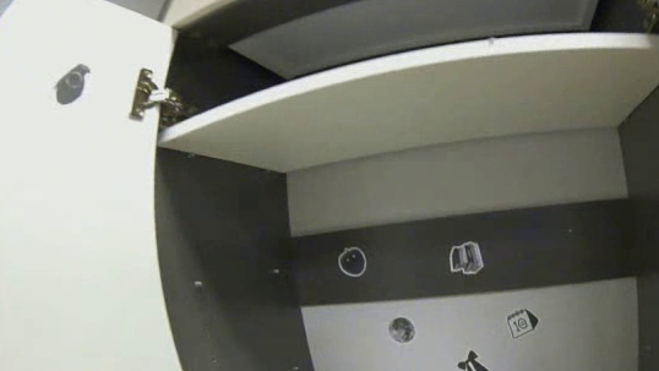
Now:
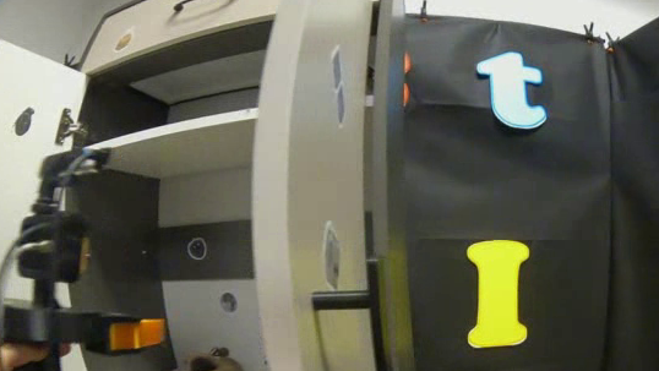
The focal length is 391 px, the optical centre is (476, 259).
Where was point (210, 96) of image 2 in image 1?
[346, 63]
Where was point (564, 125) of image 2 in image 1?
out of view
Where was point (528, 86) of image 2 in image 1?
out of view
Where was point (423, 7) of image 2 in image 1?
out of view
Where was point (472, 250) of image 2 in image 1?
out of view
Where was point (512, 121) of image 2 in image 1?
out of view
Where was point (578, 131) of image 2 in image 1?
out of view
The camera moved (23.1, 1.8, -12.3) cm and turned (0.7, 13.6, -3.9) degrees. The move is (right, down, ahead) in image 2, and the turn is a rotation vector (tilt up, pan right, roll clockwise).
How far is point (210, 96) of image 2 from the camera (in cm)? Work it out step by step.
Match in image 1: (346, 63)
Lens distortion: too large to triangulate
Estimated depth ≈ 57.1 cm
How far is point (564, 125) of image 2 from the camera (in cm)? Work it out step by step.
Match in image 1: out of view, so can't triangulate
Estimated depth ≈ 104.4 cm
